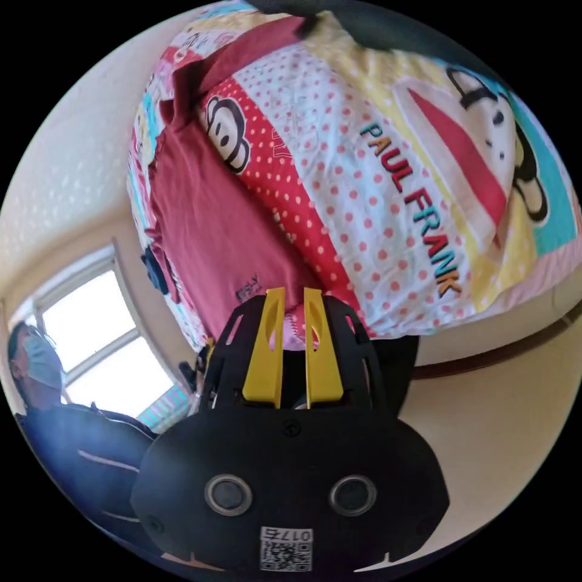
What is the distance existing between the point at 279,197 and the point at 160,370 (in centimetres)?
187.5

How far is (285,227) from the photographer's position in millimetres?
187

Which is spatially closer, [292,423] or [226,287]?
[292,423]

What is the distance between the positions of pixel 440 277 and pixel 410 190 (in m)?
0.073

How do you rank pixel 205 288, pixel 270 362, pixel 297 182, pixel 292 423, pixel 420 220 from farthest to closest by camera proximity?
pixel 205 288, pixel 297 182, pixel 420 220, pixel 270 362, pixel 292 423

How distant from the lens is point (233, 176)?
20.7 cm

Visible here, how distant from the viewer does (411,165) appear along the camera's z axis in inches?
3.38

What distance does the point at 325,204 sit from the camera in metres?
0.145

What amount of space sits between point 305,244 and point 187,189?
33.8 cm

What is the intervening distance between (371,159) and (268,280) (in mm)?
181

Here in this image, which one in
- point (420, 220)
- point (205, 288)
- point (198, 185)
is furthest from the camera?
point (205, 288)

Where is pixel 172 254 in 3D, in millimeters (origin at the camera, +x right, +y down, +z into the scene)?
(-401, -144, 482)

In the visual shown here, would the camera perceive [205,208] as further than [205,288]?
No

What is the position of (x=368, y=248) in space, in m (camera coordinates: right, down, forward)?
(0.068, -0.042, 0.135)

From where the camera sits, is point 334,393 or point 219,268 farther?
point 219,268

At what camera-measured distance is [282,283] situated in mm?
205

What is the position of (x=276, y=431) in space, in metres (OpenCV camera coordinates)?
(-0.005, 0.042, 0.043)

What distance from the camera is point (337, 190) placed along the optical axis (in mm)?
132

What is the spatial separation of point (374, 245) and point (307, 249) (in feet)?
0.230

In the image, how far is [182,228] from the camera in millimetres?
373

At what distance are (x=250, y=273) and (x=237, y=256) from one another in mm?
37

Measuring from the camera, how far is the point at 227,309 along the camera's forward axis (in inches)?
13.10

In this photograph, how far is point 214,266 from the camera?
0.319m
